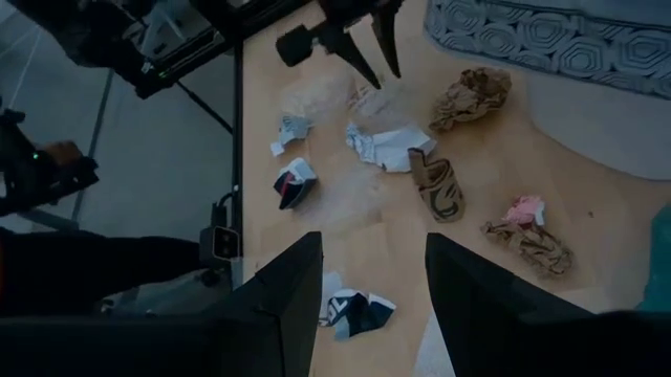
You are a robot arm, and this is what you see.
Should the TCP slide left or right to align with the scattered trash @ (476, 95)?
right
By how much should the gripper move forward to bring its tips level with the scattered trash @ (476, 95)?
about 274 millimetres
